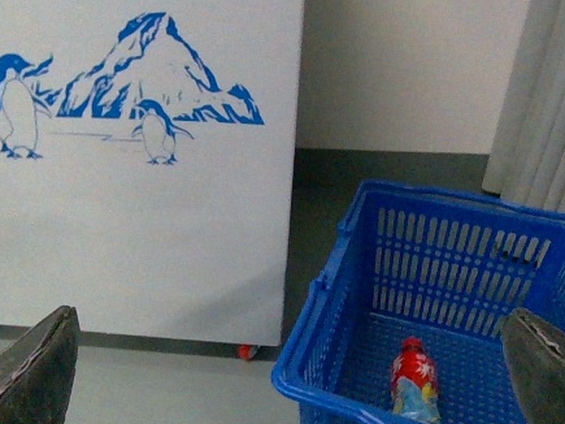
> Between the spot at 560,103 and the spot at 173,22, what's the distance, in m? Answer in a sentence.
distance from the spot at 560,103 to the spot at 173,22 is roughly 0.749 m
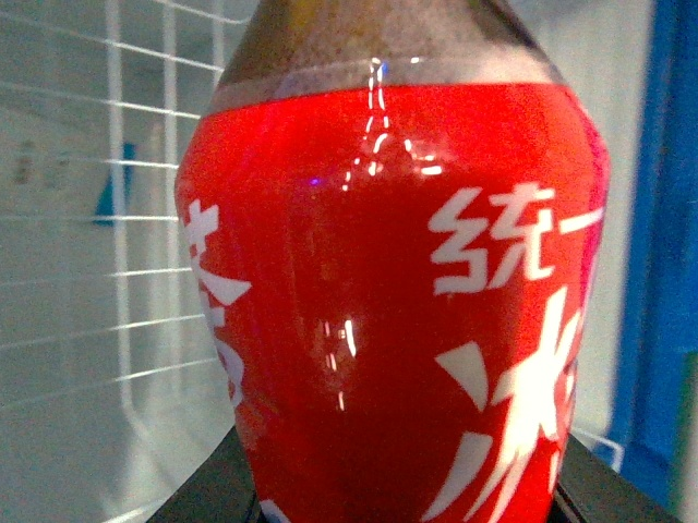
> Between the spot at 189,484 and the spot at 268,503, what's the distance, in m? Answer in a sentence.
distance from the spot at 189,484 to the spot at 268,503 is roughly 0.013 m
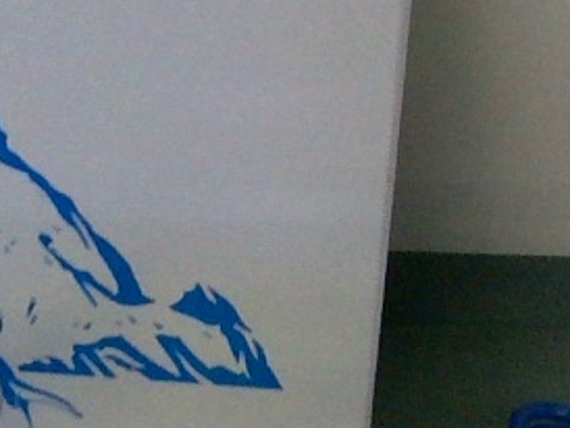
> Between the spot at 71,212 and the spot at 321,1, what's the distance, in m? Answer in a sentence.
distance from the spot at 71,212 to the spot at 321,1 is roughly 0.121 m
